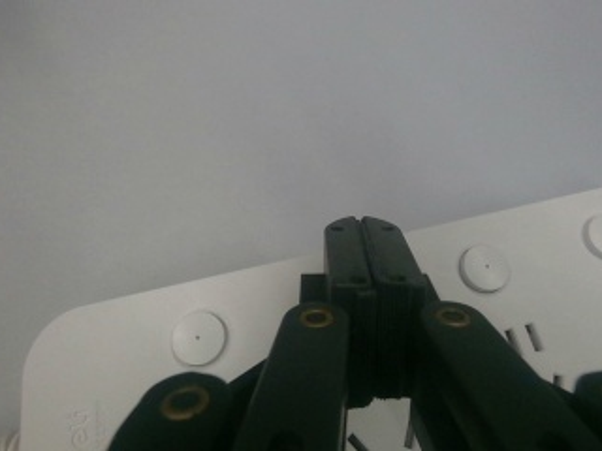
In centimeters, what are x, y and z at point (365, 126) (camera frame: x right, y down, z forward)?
(2.8, -4.3, 17.6)

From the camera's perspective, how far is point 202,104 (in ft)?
0.59

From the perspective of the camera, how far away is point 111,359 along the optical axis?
11.0cm

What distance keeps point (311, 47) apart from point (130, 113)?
0.09 meters

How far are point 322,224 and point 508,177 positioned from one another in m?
0.08

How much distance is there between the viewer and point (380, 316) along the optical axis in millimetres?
74

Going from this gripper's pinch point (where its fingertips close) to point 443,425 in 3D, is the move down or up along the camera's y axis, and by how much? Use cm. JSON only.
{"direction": "down", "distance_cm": 2.5}

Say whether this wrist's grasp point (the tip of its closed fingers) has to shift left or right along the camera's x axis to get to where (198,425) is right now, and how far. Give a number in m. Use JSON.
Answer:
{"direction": "left", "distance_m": 0.025}

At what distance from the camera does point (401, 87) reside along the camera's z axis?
184mm

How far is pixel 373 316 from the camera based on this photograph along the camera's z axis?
74mm

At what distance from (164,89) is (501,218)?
0.484 feet

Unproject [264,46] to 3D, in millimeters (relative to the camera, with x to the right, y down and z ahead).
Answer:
(-17, -84, 192)

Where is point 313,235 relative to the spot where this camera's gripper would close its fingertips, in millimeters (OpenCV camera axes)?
(-8, -2, 46)

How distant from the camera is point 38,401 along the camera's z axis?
0.11 metres

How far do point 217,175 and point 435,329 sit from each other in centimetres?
12.1

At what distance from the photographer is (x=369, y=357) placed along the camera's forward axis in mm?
75

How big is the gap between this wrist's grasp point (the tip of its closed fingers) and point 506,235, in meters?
0.05

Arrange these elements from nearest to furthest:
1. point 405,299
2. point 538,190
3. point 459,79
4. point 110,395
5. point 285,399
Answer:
point 285,399 → point 405,299 → point 110,395 → point 538,190 → point 459,79

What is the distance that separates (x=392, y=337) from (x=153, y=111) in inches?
5.83

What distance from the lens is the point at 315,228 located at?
15.9 cm

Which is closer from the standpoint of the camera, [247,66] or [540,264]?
[540,264]

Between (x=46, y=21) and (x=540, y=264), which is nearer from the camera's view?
(x=540, y=264)

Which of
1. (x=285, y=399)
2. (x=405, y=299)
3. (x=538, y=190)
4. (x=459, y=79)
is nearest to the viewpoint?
(x=285, y=399)

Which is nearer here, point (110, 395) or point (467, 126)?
point (110, 395)

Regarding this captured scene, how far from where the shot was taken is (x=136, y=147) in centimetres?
17.1

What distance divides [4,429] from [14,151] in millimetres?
105

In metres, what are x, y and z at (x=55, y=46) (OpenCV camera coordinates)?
(-0.113, -0.083, 0.191)
